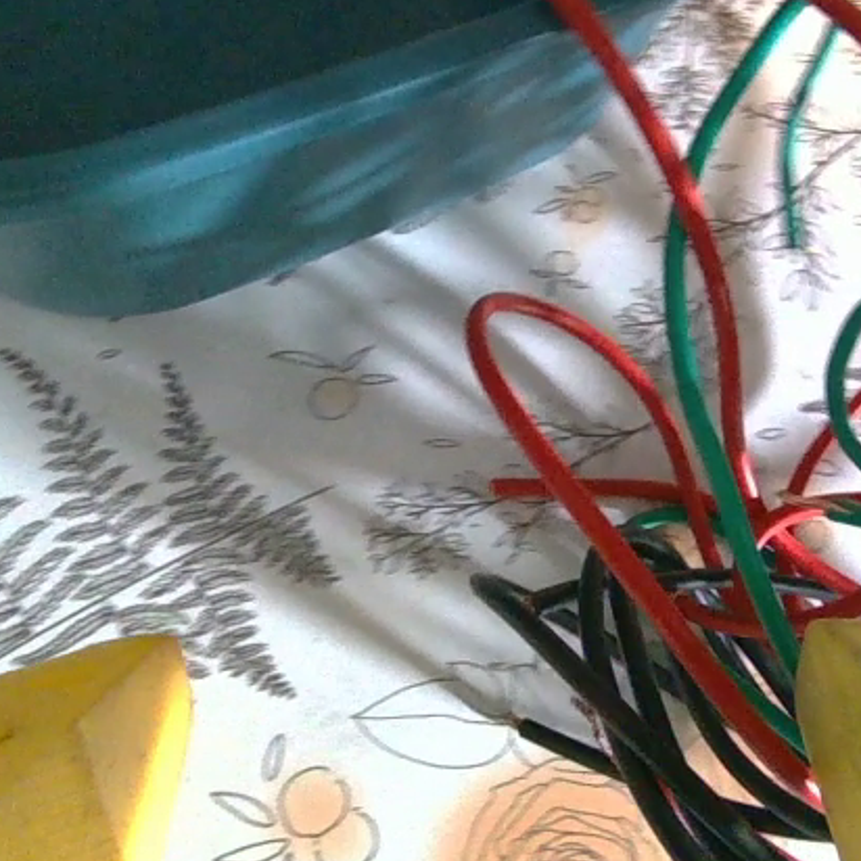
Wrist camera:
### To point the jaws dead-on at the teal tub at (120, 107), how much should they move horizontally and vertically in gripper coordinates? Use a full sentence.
The sideways and vertical offset from the gripper's axis to the teal tub at (120, 107) is 7.2 centimetres left and 4.9 centimetres up.

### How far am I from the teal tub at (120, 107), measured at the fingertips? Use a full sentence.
The distance separating the teal tub at (120, 107) from the fingertips is 12.9 centimetres.

